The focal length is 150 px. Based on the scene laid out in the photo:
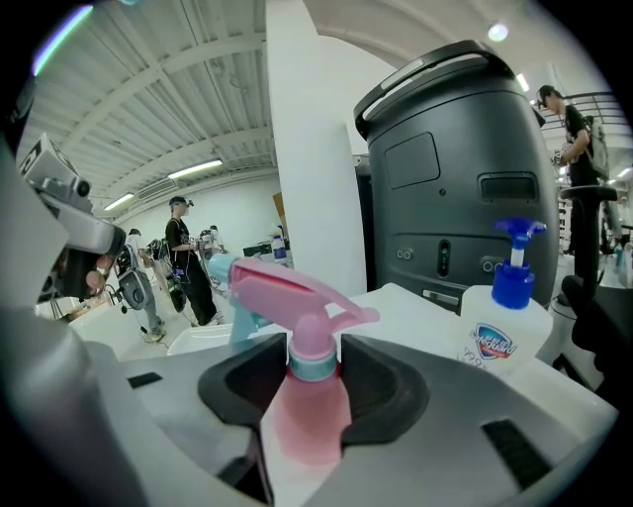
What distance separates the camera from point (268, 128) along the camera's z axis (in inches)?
81.47

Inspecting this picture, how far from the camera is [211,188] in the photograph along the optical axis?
3.068 meters

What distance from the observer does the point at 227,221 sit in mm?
3285

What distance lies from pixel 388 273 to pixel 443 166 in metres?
0.343

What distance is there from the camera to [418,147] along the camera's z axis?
0.276 metres

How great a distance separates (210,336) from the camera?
225mm

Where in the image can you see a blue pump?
(512, 284)

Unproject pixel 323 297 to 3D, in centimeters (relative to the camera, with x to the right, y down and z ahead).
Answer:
(0.4, 2.4, 8.7)

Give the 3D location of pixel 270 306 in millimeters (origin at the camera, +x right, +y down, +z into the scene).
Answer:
(-29, 31, 90)

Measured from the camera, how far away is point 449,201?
25.6cm

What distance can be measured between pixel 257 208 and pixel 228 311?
3173 mm

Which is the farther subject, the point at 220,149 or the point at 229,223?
the point at 229,223

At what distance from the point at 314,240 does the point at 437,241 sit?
33.4 cm

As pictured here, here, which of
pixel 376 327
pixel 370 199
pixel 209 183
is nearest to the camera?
pixel 376 327

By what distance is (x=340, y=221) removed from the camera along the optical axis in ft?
1.505

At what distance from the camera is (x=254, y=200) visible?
10.942ft

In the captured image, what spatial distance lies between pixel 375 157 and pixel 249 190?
3.632 m

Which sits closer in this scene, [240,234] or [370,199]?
[370,199]
